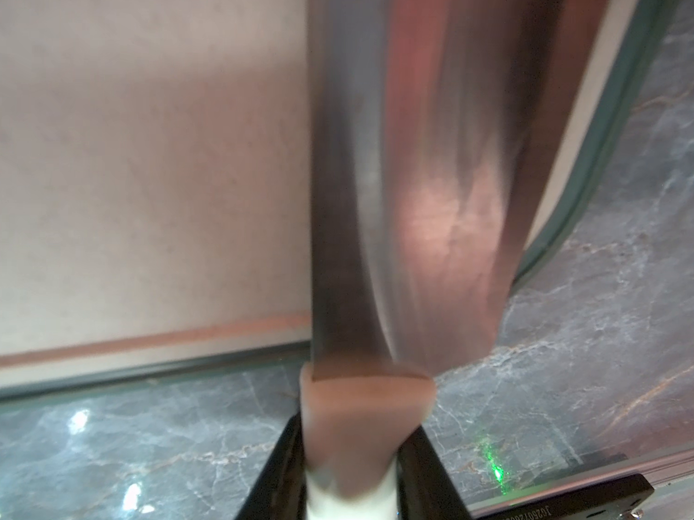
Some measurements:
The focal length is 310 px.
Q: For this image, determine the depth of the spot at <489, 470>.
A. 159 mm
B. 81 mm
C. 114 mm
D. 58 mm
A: A
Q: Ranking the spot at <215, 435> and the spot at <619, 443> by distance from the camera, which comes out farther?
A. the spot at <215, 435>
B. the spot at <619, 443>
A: B
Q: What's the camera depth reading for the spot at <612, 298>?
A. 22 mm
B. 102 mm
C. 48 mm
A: B
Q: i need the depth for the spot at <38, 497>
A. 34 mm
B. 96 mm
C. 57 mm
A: B
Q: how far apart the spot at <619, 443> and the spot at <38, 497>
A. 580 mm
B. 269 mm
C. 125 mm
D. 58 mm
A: B
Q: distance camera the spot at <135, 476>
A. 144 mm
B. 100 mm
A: B
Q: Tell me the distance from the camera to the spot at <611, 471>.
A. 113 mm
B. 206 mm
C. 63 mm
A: B
